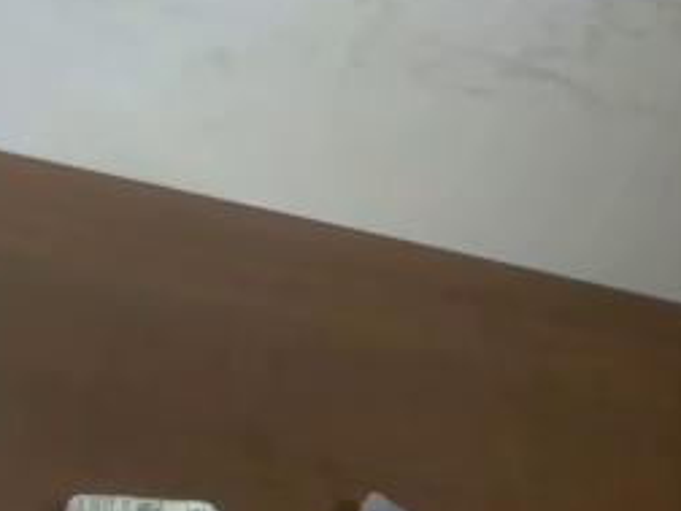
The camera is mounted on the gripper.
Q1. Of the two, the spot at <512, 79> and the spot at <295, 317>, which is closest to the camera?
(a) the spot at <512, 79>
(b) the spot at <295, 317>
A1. (b) the spot at <295, 317>

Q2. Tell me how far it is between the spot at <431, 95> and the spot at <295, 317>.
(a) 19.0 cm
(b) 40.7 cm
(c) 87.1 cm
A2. (a) 19.0 cm

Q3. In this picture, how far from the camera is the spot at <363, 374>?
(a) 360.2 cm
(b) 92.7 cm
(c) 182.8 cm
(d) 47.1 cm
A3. (d) 47.1 cm

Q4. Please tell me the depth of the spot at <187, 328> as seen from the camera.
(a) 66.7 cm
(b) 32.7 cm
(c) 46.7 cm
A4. (c) 46.7 cm

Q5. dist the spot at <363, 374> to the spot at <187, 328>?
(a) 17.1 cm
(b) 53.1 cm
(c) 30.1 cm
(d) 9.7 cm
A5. (d) 9.7 cm

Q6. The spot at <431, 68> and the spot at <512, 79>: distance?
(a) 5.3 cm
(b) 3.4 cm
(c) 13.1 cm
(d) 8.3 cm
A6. (a) 5.3 cm

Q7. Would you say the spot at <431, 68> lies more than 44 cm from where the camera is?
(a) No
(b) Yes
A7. (b) Yes

